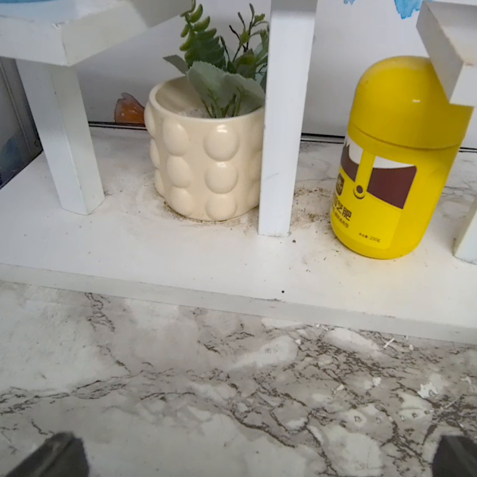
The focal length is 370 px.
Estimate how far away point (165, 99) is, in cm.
29.0
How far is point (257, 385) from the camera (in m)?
0.218
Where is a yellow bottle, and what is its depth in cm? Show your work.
Pixel: (405, 125)
Opposite edges: (346, 139), (447, 175)
Size in pixels = sqrt((447 - 346)^2 + (175 - 139)^2) = 107 px
Physical size ≈ 6.7 cm
Depth = focal length * physical size / size in pixels = 370 * 6.7 / 107 = 23.2 cm
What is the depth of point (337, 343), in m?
0.242
